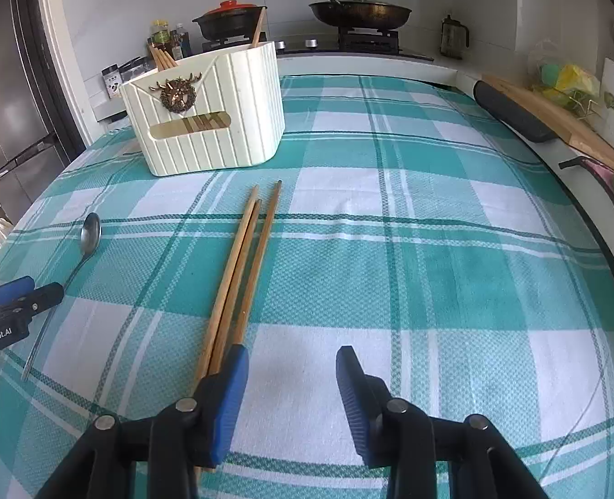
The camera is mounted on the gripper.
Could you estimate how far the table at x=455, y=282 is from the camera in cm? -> 16.9
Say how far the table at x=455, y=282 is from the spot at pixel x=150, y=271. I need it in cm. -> 22.3
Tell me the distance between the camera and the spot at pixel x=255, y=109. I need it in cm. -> 24.3
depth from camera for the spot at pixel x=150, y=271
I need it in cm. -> 19.2
